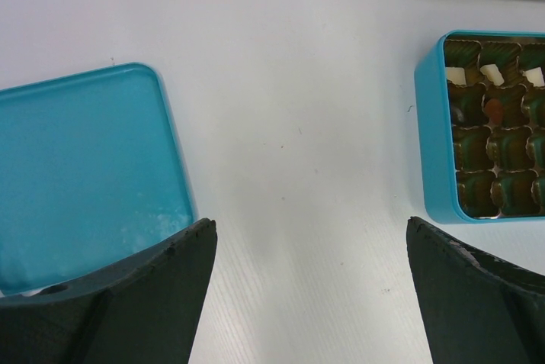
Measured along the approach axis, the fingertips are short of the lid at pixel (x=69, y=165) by 130 millimeters.
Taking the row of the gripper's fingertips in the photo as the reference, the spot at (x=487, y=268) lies below it.
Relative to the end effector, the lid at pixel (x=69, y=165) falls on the left.
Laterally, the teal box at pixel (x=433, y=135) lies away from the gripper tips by 118 millimeters right.
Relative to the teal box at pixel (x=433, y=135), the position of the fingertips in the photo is lower.
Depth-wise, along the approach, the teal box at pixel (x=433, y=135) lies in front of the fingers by 157 millimeters.
